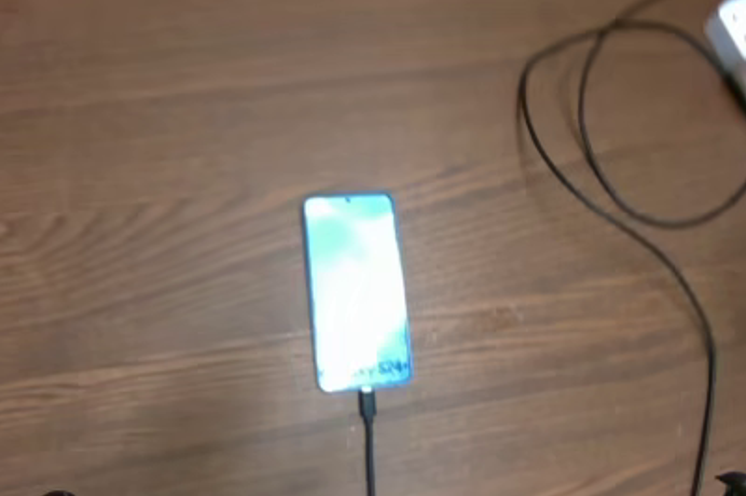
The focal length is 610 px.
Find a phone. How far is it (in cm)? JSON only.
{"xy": [349, 224], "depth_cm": 49.4}
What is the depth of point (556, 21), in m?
0.56
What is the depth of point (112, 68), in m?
0.49
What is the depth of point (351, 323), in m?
0.48
